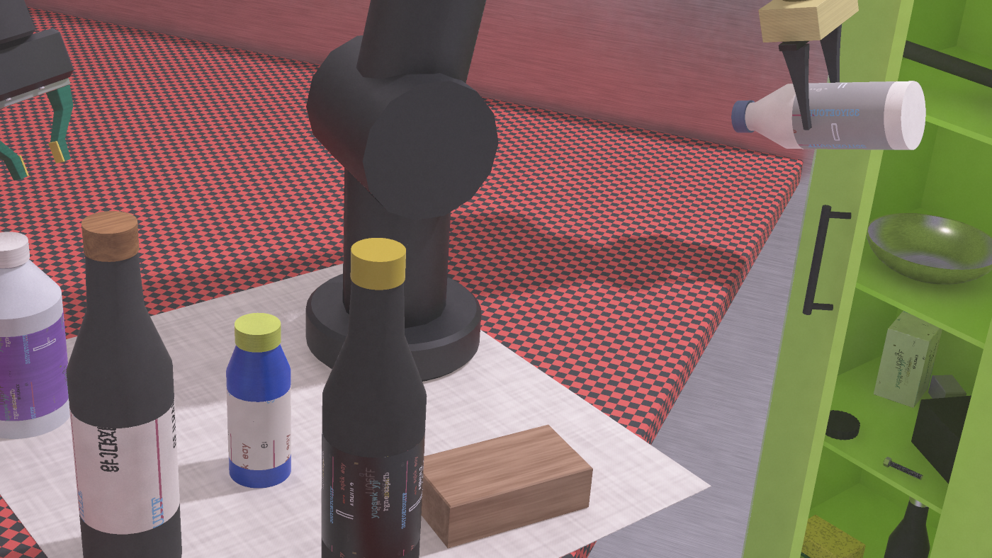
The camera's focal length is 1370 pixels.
Q: For this image, is the block at (502, 485) less than 360mm away from the camera? True or false?
A: false
Q: Based on this photo, what's the distance between the bottle at (373, 419) and the block at (502, 485)?
A: 162mm
Q: Is the camera closer to the bottle at (373, 419) than to the spot at pixel (71, 466)? True or false?
A: true
Q: farther from camera: the spot at pixel (37, 100) or the spot at pixel (86, 534)?
A: the spot at pixel (37, 100)
Q: From this vantage point, how far off is the spot at pixel (30, 87)?
A: 1105mm
Q: Estimate depth: the spot at pixel (94, 486).
A: 806mm
Q: What's the depth to the spot at pixel (717, 83)?
A: 1551mm
Q: Depth to the spot at pixel (152, 184), please.
A: 1377mm
